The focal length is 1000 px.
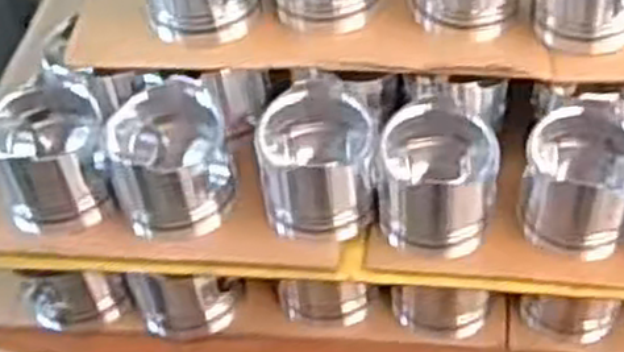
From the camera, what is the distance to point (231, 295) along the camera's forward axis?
0.858 meters

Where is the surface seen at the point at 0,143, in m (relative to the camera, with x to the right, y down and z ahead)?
(-0.231, -0.025, 0.792)

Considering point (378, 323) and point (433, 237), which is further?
point (378, 323)

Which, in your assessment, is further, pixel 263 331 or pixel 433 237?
pixel 263 331

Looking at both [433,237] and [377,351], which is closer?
[433,237]

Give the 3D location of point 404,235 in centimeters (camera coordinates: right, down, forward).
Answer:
(7.1, 4.5, 75.8)

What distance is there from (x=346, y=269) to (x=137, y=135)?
0.626 ft

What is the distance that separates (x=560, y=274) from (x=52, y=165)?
395 millimetres

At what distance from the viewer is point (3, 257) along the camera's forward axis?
0.797 m

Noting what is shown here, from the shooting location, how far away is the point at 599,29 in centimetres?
75.3

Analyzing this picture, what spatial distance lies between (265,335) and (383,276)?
14.3 cm

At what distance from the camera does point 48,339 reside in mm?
866

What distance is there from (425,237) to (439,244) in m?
0.012

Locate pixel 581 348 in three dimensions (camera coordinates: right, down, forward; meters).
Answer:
(0.225, 0.145, 0.818)

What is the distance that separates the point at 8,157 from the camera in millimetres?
767

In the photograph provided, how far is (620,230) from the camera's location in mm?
754

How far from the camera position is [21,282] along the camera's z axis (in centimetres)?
86.0

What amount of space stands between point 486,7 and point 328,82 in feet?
0.451

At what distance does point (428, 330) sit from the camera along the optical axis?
2.729ft

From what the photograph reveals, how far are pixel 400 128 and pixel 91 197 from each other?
24.8 centimetres

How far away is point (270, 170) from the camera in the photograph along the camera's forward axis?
747 mm
